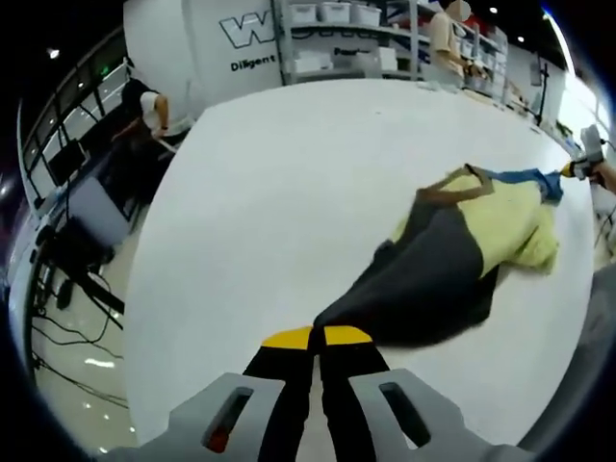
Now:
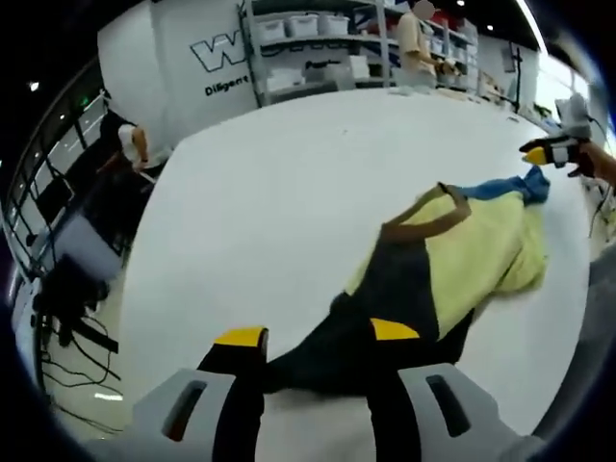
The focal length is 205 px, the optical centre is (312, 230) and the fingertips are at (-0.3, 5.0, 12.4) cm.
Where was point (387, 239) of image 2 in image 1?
[423, 201]
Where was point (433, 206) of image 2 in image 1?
[462, 181]
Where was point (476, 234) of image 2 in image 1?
[499, 207]
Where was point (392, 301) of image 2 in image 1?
[427, 250]
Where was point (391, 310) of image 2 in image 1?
[424, 259]
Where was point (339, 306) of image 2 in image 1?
[385, 254]
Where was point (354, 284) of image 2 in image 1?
[397, 233]
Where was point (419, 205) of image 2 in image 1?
[450, 179]
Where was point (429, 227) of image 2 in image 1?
[460, 195]
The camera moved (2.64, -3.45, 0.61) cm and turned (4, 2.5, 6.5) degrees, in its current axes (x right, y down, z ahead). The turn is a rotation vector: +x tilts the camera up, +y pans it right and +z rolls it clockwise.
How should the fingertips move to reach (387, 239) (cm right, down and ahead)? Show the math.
Match in image 1: (423, 201)
Lens distortion: too large to triangulate
Estimated depth ≈ 18.6 cm
Right of the camera ≈ 7.1 cm
Down from the camera ≈ 0.8 cm
Offset = (right, down, depth) - fingertips = (7.1, 0.8, 18.6) - (-0.3, 5.0, 12.4) = (7.4, -4.2, 6.2) cm
Between the fingers? no
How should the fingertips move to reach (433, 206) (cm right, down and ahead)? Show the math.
Match in image 1: (462, 181)
Lens distortion: too large to triangulate
Estimated depth ≈ 19.9 cm
Right of the camera ≈ 13.5 cm
Down from the camera ≈ -2.7 cm
Offset = (right, down, depth) - fingertips = (13.5, -2.7, 19.9) - (-0.3, 5.0, 12.4) = (13.8, -7.7, 7.5) cm
Between the fingers? no
